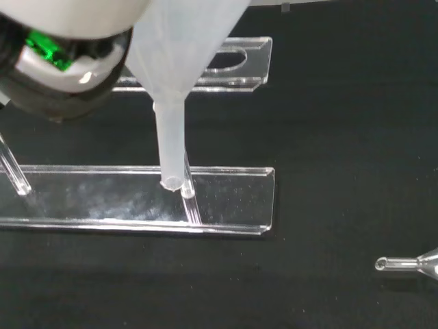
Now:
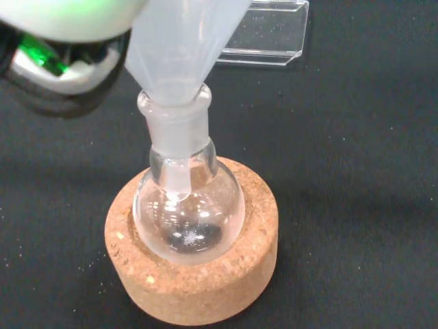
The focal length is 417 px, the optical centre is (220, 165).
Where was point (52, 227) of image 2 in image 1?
out of view
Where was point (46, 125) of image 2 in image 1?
[88, 309]
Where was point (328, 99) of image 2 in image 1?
[292, 271]
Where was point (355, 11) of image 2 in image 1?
[310, 173]
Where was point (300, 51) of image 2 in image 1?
[270, 221]
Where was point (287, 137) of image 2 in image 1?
[263, 311]
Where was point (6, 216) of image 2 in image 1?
out of view
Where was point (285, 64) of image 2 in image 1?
[259, 234]
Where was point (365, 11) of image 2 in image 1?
[318, 172]
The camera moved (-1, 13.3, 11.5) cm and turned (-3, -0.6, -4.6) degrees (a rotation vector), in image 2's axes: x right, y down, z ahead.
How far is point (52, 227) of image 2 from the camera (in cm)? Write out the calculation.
Match in image 1: out of view, so can't triangulate
Estimated depth ~ 22.8 cm
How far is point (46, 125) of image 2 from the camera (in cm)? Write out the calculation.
Match in image 1: (88, 309)
Lens distortion: small
Corrected for the turn = (88, 309) rotated by (3, 0.6, 4.6) degrees = (85, 274)
Disparity in y = 274 - 125 = 149 px
Pixels from centre = 274 - 165 = 109 px
Depth = (focal length * move down - pixels from centre * move ahead) / disparity = (417 * 13.3 - 109 * 11.5) / 149 = (5546.1 - 1253.5) / 149 = 4292.6 / 149 = 28.8 cm
